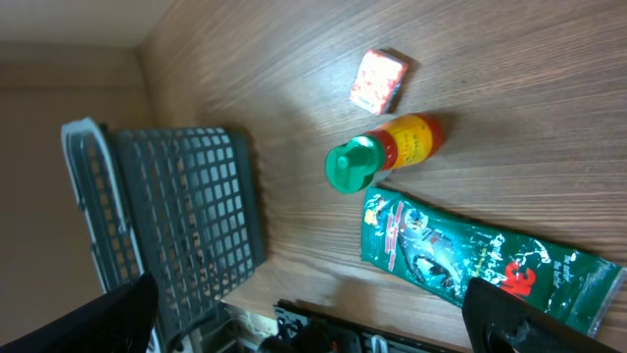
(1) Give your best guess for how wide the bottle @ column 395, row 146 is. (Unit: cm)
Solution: Somewhere near 4.4 centimetres.
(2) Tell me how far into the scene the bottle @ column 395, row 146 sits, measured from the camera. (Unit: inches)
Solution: Roughly 12.5 inches.
